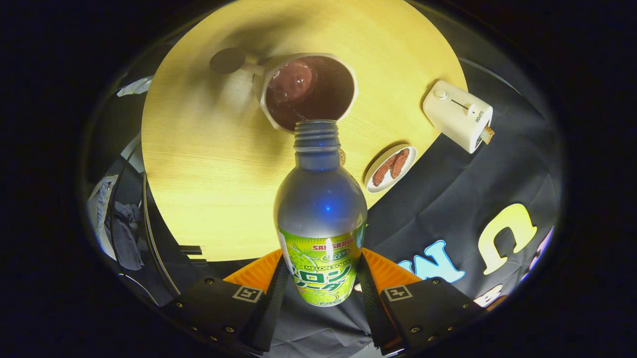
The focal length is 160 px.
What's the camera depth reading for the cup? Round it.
about 19 cm
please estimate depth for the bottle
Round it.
about 8 cm
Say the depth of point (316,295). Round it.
about 11 cm
